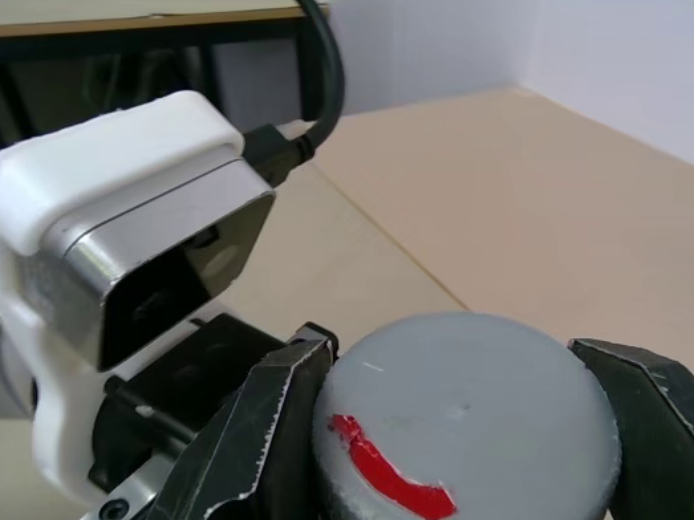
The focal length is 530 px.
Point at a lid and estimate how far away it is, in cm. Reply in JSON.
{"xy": [466, 455], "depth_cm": 7.4}
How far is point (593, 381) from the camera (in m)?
0.09
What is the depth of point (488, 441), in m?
0.08
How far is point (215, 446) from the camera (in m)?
0.07
